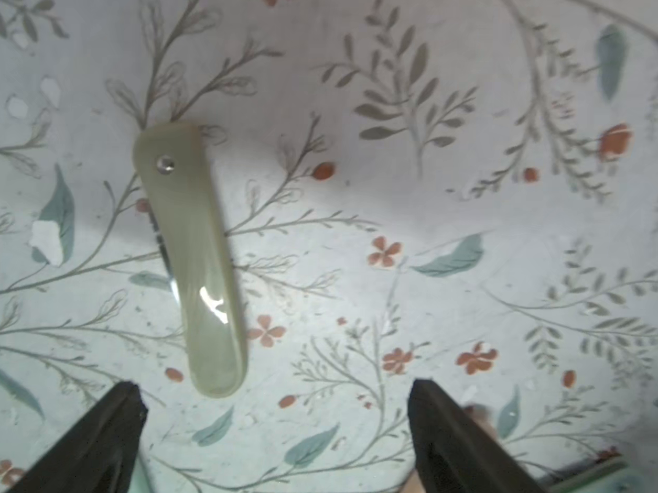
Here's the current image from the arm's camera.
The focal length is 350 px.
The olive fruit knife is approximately two centimetres in width.
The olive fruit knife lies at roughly thirteen centimetres from the camera.
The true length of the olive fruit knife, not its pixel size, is eleven centimetres.
